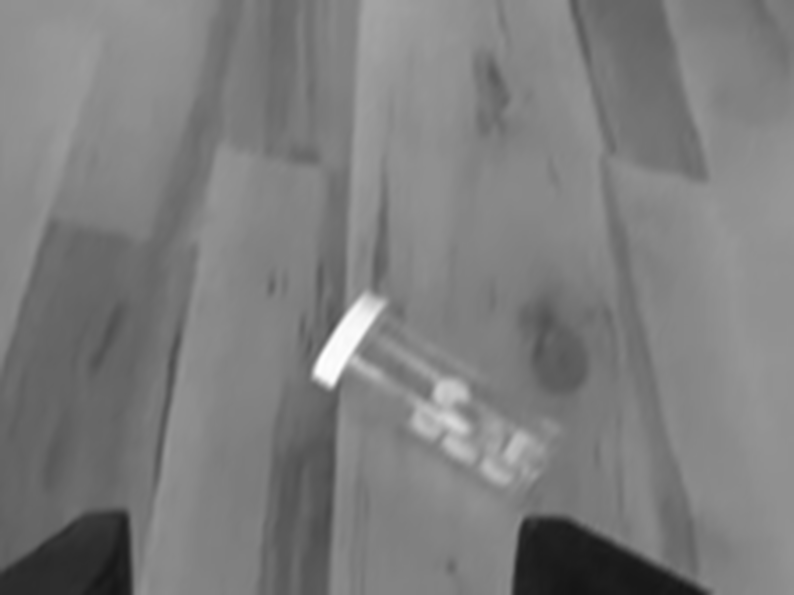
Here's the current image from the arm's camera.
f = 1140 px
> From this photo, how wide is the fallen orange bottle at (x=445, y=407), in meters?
about 0.024 metres
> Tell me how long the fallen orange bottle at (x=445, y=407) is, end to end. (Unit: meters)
about 0.066 metres
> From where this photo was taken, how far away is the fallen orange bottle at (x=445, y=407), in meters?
about 0.298 metres
